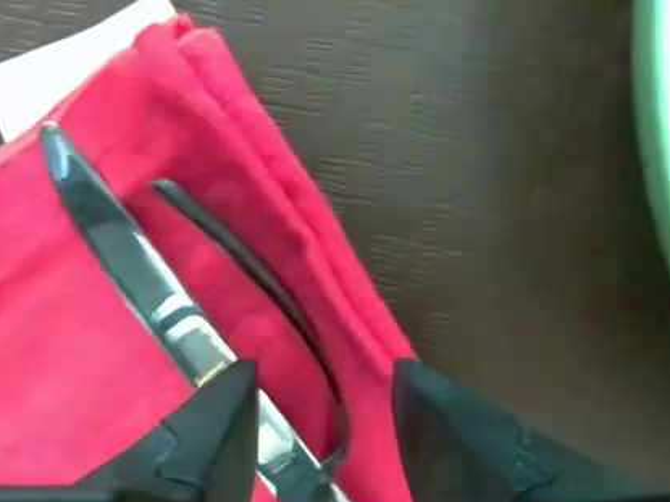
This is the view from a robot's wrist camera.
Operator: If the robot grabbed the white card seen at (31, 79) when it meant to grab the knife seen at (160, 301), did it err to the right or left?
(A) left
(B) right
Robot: A
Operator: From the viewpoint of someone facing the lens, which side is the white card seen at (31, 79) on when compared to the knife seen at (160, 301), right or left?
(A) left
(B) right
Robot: B
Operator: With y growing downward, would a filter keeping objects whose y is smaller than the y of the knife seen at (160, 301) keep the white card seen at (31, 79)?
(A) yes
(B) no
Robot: A
